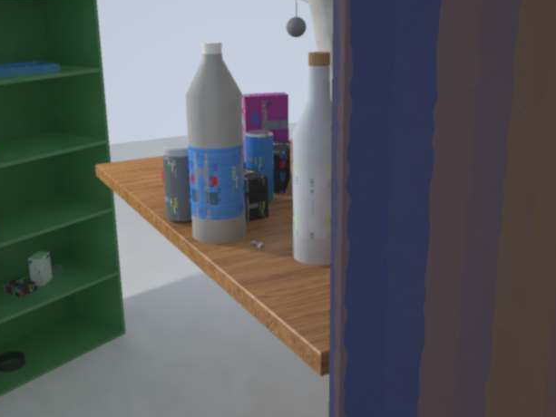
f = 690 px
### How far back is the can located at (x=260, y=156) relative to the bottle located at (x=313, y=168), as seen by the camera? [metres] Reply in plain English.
The can located at (x=260, y=156) sits 0.299 meters further back.

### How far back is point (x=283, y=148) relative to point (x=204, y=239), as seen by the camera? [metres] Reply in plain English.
Point (x=283, y=148) sits 0.288 meters further back.

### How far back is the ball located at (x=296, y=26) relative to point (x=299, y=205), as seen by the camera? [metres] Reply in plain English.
The ball located at (x=296, y=26) sits 0.527 meters further back.

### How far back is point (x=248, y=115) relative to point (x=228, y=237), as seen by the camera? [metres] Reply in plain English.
Point (x=248, y=115) sits 0.340 meters further back.

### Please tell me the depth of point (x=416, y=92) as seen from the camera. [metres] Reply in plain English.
Estimated at 0.669 meters.

